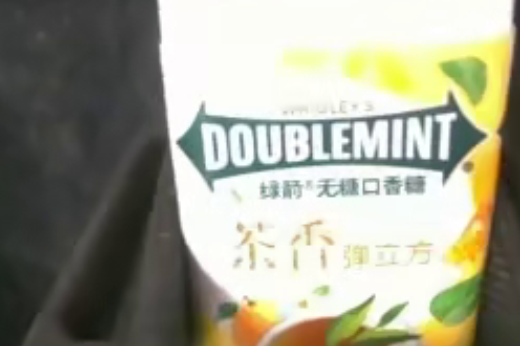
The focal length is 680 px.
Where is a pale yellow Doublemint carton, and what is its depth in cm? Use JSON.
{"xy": [338, 28], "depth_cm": 8.7}
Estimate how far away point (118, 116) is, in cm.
12.0
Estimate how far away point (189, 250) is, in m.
0.103
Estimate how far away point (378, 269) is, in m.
0.102
